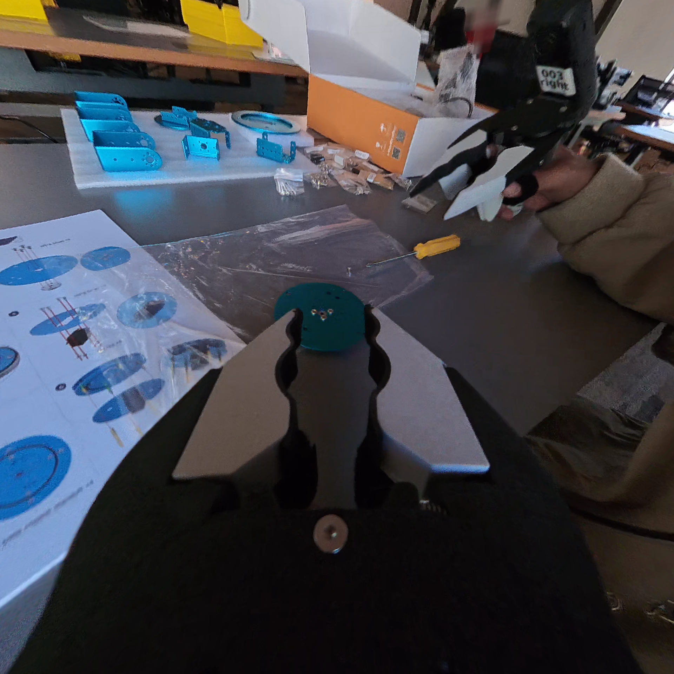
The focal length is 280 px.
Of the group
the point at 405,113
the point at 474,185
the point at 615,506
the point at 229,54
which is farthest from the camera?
the point at 229,54

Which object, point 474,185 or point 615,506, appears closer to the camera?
point 615,506

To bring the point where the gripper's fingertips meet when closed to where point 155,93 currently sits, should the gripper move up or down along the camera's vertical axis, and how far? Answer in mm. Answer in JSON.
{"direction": "up", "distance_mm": 826}

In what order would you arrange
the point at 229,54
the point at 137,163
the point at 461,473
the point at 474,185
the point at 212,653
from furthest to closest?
the point at 229,54 > the point at 137,163 > the point at 474,185 > the point at 461,473 > the point at 212,653

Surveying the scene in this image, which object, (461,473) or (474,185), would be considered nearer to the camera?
(461,473)

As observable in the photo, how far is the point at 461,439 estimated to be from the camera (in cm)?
7.1

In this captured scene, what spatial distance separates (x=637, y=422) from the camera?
1.259ft

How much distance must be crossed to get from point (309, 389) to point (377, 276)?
6.00 inches

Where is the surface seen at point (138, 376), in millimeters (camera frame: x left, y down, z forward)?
(128, 25, 182)

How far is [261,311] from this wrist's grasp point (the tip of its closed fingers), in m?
0.105

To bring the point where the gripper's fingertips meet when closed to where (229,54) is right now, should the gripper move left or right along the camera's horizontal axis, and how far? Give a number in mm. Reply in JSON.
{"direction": "left", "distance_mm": 381}

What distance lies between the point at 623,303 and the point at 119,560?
465mm

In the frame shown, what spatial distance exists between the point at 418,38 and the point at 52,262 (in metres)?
0.888

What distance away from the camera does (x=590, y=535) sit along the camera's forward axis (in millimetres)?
215

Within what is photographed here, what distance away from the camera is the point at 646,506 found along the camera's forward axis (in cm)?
21.0

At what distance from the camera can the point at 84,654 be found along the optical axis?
0.038 metres

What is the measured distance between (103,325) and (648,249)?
507 millimetres

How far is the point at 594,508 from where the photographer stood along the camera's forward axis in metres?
0.227

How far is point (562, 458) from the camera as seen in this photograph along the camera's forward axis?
27.1cm

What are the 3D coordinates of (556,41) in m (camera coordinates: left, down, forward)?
(-0.188, -0.253, 0.242)

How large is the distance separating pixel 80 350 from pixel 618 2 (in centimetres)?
731.3

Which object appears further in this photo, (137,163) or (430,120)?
(430,120)

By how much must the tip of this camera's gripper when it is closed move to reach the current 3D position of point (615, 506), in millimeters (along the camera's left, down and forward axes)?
(-219, 147, 70)

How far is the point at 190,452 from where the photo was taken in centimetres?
6.7

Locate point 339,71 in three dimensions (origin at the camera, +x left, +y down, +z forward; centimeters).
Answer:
(-0.6, -57.0, 60.6)

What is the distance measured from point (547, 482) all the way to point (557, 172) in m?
0.378

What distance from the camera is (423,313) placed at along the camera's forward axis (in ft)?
0.877
